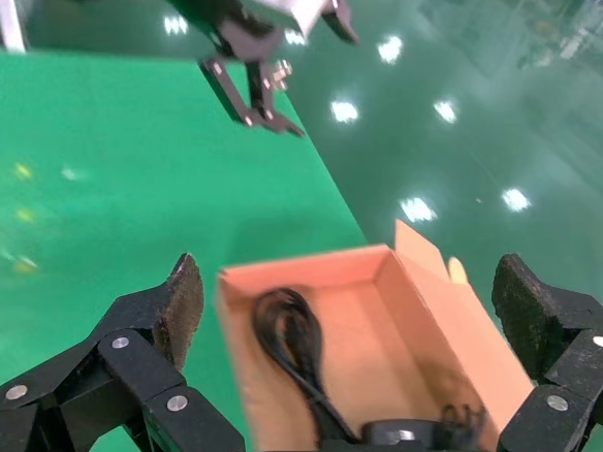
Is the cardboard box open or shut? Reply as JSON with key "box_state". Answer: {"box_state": "open"}
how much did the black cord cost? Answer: Can't tell the cord's price from a photo.
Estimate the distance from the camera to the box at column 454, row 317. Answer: 0.466 metres
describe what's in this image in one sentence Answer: A wrist-camera view of black gripper jaws on either side of a cardboard box holding a bundled black cable and other dark items, on a green surface, with another gripper at the top.
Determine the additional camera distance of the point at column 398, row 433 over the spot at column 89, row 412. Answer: 0.273 metres
